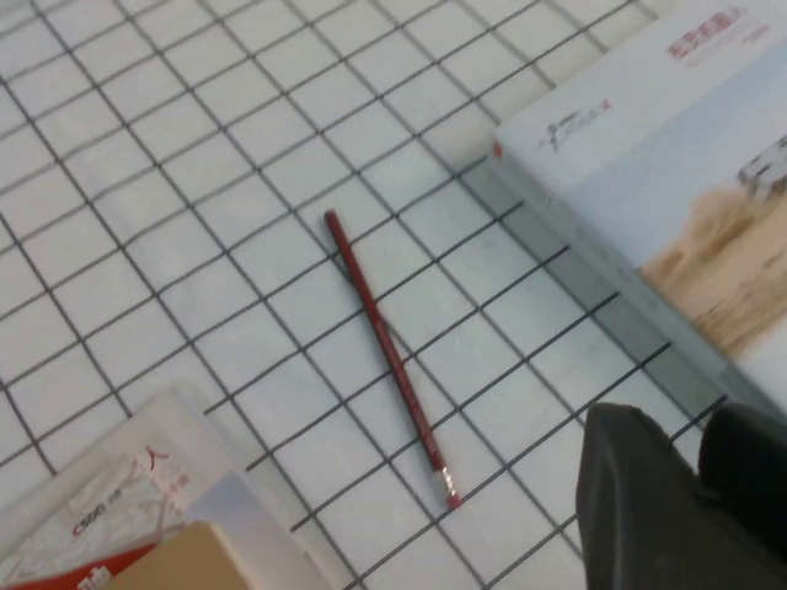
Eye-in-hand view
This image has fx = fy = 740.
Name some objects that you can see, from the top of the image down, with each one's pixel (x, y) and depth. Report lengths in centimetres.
- white cardboard box: [663, 164], 41.8 cm
- brown cardboard box: [198, 558], 33.6 cm

